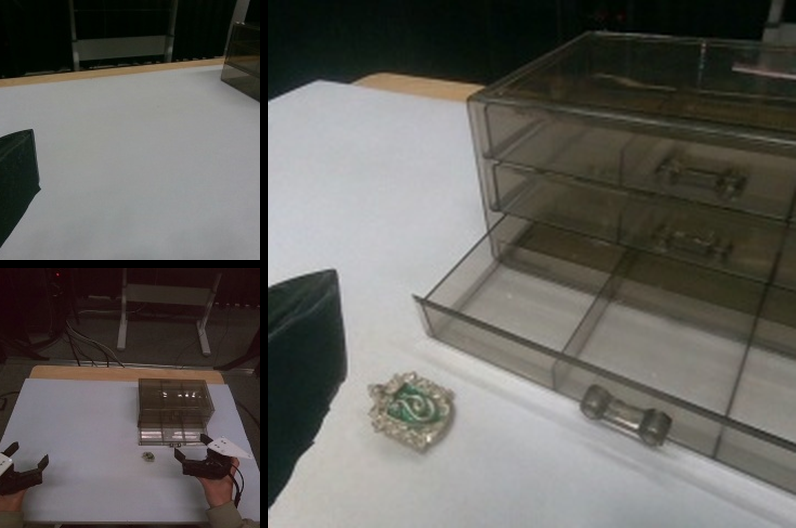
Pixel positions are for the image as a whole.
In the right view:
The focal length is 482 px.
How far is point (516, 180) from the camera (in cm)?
25.3
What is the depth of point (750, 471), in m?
0.182
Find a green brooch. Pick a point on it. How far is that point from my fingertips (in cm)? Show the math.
Where the fingertips would meet: pixel (565, 290), depth: about 11.2 cm
Green brooch: pixel (412, 407), depth: about 21.1 cm
Forward = object depth - fingertip depth = 21.1 - 11.2 = 9.9 cm
Right of the fingertips: about -6.0 cm
Down from the fingertips: about 5.7 cm
Total distance = sqrt(forward^2 + right^2 + down^2) = sqrt(9.9^2 + (-6.0)^2 + 5.7^2) = 12.9 cm
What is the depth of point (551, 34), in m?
1.521
